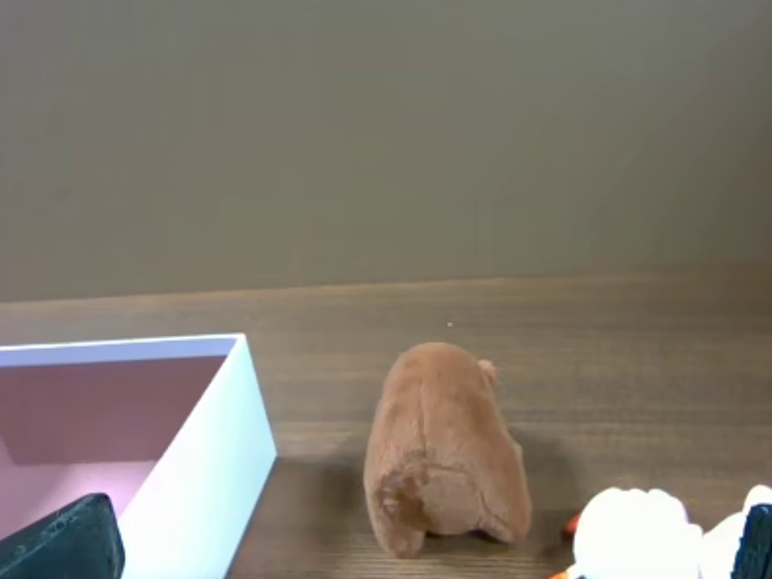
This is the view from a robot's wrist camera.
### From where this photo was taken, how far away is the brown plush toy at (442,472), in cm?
29.9 cm

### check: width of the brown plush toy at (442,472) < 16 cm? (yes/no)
Yes

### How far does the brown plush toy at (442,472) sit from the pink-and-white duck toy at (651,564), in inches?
3.9 in

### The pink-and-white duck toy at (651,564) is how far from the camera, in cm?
26.4 cm

